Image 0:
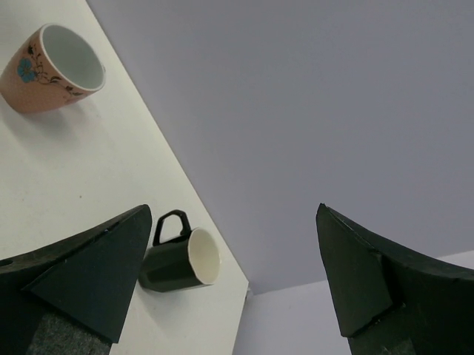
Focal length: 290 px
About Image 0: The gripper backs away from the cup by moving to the right.
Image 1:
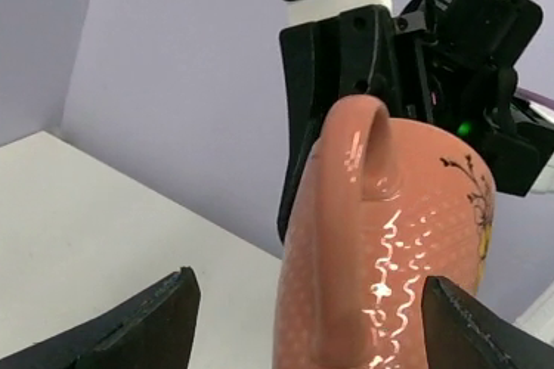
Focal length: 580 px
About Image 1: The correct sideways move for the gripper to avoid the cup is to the left.
